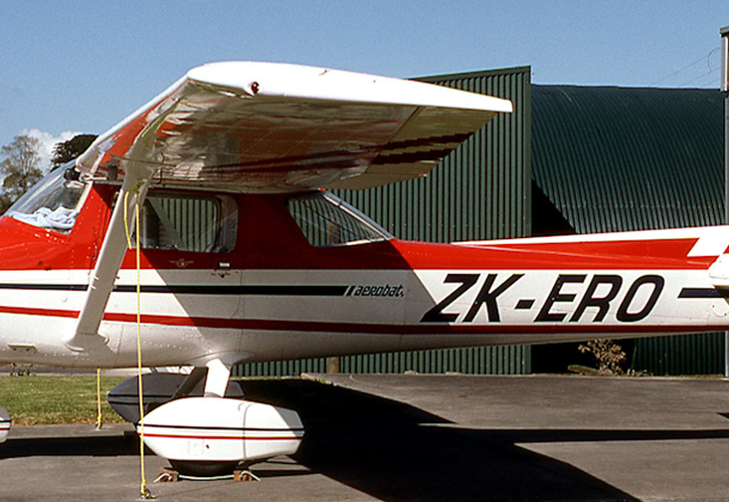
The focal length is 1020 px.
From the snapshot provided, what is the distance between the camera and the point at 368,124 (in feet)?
21.7

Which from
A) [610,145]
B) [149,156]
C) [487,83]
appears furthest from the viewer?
[610,145]

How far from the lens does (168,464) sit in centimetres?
916

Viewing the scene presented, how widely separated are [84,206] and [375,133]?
3.19 m

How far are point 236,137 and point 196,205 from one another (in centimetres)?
205

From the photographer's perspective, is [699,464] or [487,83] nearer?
[699,464]

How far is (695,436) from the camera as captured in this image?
10756 mm

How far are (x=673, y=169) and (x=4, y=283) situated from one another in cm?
1716

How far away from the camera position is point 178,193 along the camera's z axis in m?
9.03

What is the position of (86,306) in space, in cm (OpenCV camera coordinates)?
(-234, 46, 861)

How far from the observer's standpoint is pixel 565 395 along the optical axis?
1447cm

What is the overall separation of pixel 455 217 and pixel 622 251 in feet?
31.1

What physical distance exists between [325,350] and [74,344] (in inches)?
90.1

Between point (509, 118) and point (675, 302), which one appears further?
point (509, 118)

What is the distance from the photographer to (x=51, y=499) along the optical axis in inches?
300

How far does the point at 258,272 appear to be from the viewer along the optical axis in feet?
30.0

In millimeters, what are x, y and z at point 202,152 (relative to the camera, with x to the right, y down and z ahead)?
(-1203, -727, 7589)

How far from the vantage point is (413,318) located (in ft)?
31.7

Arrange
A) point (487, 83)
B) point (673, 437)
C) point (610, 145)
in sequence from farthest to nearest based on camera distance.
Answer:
1. point (610, 145)
2. point (487, 83)
3. point (673, 437)

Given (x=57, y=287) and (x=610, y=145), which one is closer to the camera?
(x=57, y=287)

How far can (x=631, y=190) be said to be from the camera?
871 inches

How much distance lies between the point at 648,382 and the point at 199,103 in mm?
11954

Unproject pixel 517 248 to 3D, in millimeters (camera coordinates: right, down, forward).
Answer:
(1492, -24, 9924)
